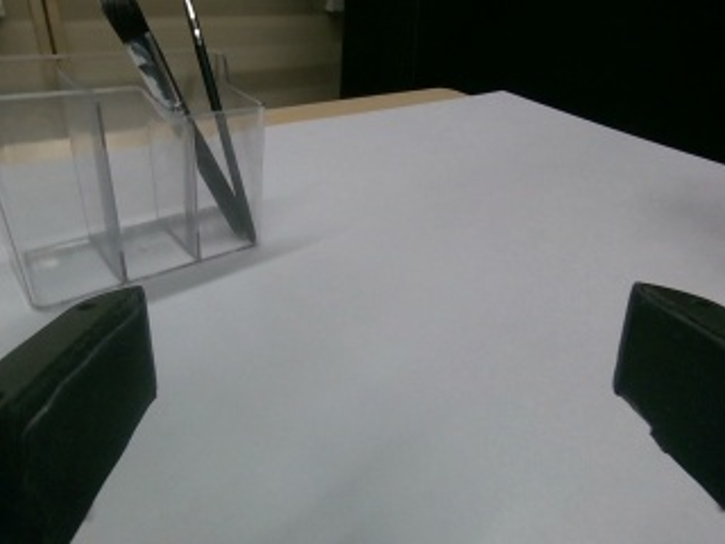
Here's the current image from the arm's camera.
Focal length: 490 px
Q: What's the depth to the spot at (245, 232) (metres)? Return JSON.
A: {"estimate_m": 0.287}
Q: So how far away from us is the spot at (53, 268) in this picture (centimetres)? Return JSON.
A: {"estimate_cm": 21.7}
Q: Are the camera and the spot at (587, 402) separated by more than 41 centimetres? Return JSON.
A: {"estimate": false}
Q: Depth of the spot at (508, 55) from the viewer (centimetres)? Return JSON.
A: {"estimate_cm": 123.7}
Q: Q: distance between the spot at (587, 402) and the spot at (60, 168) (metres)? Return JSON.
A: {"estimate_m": 0.254}
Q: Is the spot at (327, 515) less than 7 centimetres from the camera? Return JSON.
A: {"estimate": false}
